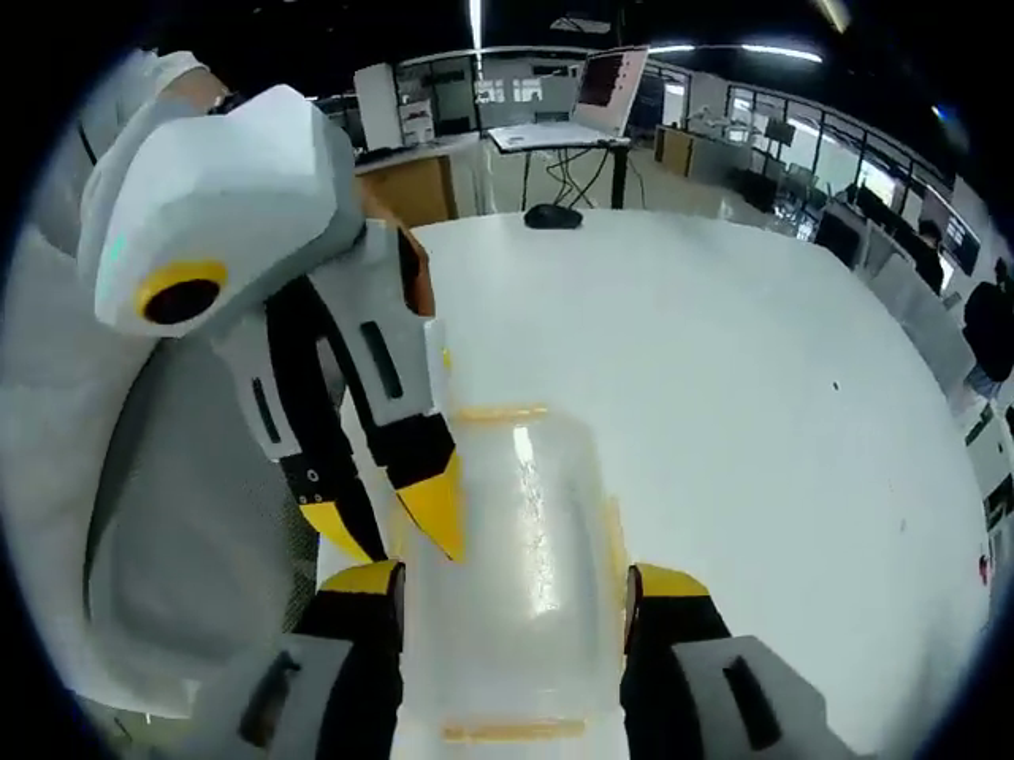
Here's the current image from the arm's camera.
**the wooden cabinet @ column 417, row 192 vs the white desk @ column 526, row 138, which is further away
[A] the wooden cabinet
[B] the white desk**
[A] the wooden cabinet

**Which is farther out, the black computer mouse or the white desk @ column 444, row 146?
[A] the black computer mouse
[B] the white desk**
[B] the white desk

